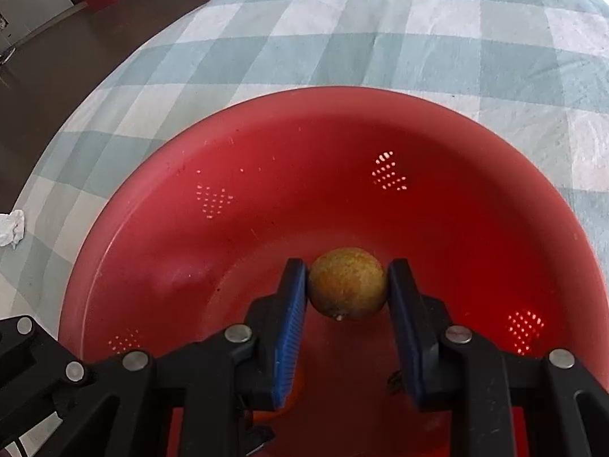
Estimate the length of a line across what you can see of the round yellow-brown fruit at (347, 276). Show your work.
Actual size: about 2.4 cm
Edge pixels: (347, 246), (347, 318)
Apparent size = 318 - 246 = 72 px
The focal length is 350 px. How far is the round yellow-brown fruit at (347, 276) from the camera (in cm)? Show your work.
Distance = focal length * actual size / apparent size = 350 * 2.4 / 72 = 11.7 cm
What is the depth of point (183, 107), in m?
0.234
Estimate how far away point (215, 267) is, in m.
0.158
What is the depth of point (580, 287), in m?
0.076
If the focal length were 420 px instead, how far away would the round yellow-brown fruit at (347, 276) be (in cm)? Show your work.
Distance = focal length * actual size / apparent size = 420 * 2.4 / 72 = 14.0 cm
